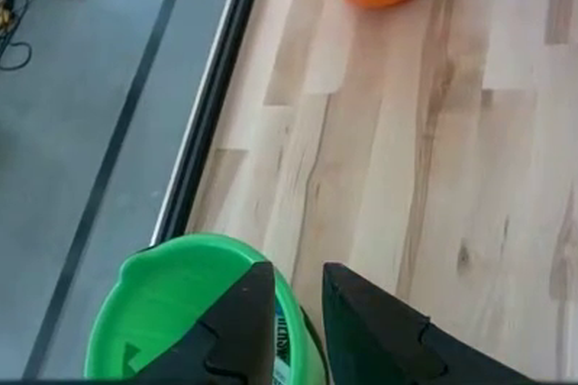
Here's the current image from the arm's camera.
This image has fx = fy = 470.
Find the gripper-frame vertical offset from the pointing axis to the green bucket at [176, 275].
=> down: 11.6 cm
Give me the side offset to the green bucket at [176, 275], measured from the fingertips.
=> left: 7.1 cm
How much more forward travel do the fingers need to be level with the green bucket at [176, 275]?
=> 21.2 cm
